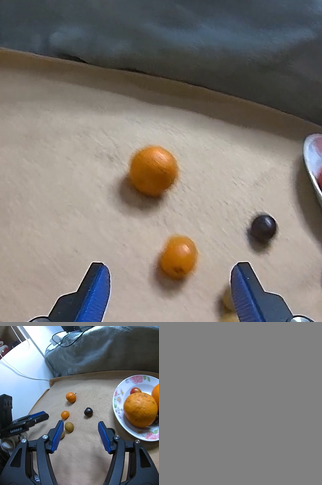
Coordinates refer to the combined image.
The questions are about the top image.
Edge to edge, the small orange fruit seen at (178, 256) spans 23 mm.
